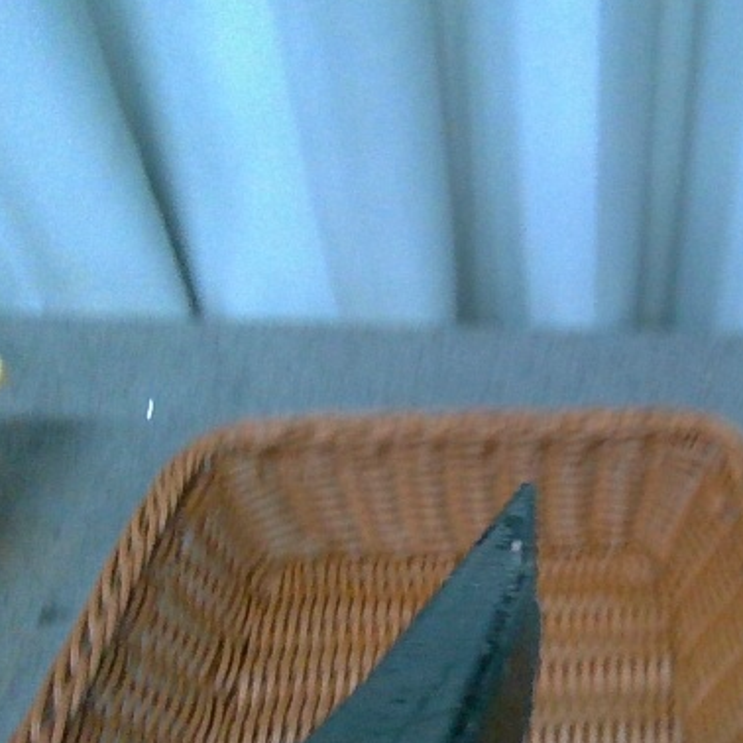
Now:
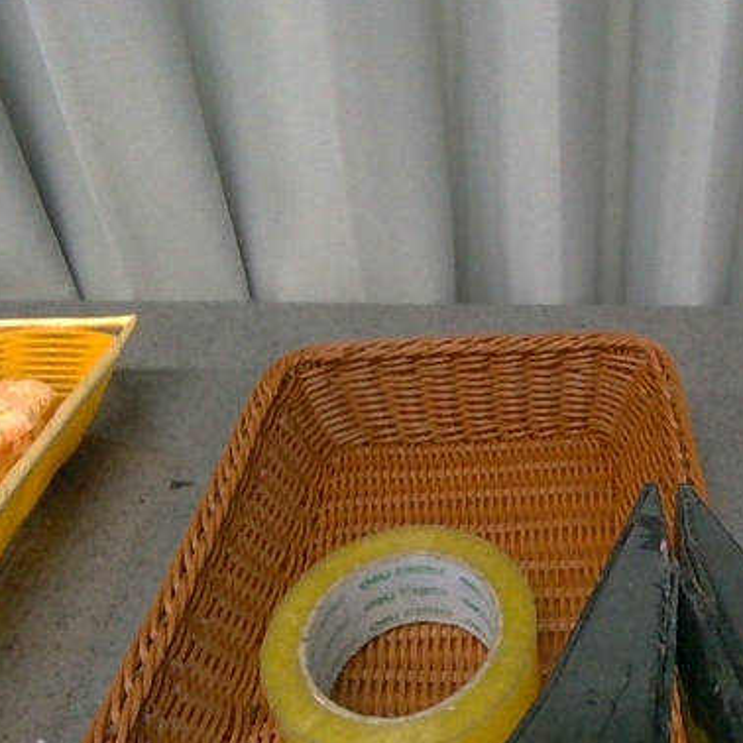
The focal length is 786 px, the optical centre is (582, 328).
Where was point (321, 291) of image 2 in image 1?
[283, 307]
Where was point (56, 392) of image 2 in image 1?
out of view
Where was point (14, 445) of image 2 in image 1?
out of view
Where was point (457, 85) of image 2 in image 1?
[456, 37]
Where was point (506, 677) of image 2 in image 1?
out of view
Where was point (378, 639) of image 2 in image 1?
out of view
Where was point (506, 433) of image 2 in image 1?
hidden
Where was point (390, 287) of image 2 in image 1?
[371, 304]
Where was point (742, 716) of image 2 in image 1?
on the gripper
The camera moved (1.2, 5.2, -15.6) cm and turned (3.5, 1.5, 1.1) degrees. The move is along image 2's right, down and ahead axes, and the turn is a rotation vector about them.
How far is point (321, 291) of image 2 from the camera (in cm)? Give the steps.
Match in image 1: (283, 307)
Lens distortion: small
Without the rotation = (283, 307) rotated by (-3.5, -1.5, -1.1) degrees = (259, 361)
Shift in y = 361 - 291 = 70 px
Pixels from centre = 361 - 328 = 33 px
Depth = (focal length × move down - pixels from centre × move ahead) / shift = (786 × 5.2 - 33 × (-15.6)) / 70 = (4087.2 - (-514.8)) / 70 = 4602 / 70 = 65.7 cm
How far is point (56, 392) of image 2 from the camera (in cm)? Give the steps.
Match in image 1: out of view, so can't triangulate
Depth ≈ 50.8 cm
